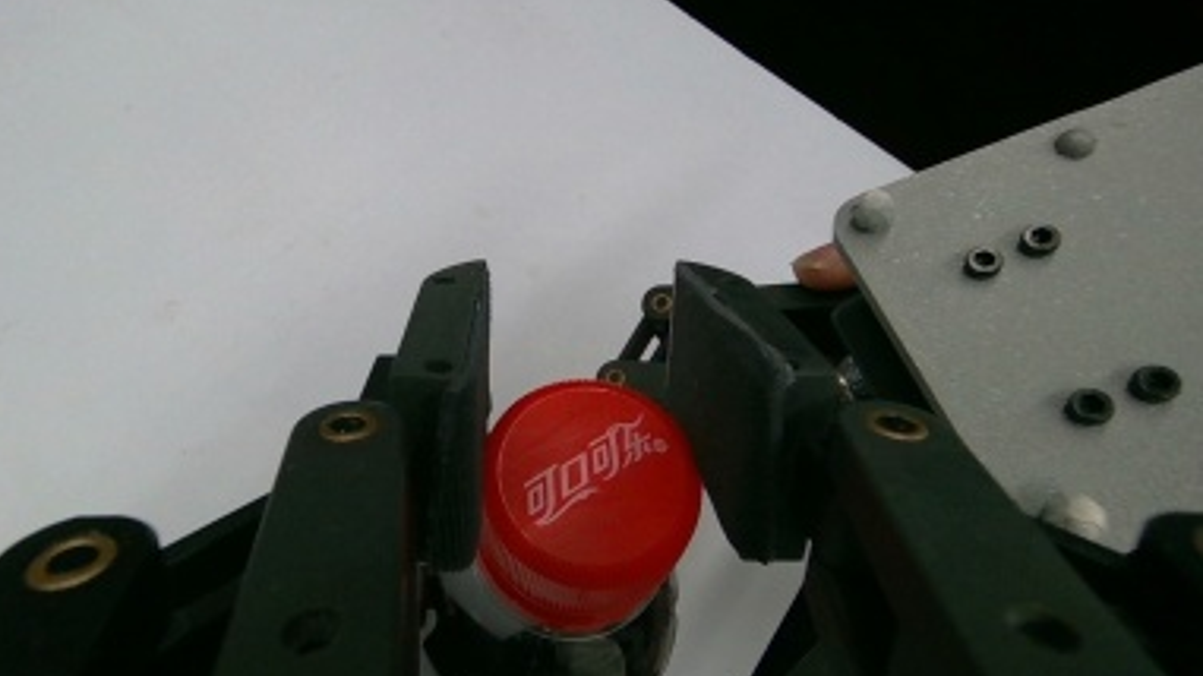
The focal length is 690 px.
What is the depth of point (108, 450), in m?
0.26
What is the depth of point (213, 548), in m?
0.07
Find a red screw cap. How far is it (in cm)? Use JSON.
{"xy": [588, 494], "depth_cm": 9.1}
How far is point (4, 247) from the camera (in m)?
0.29
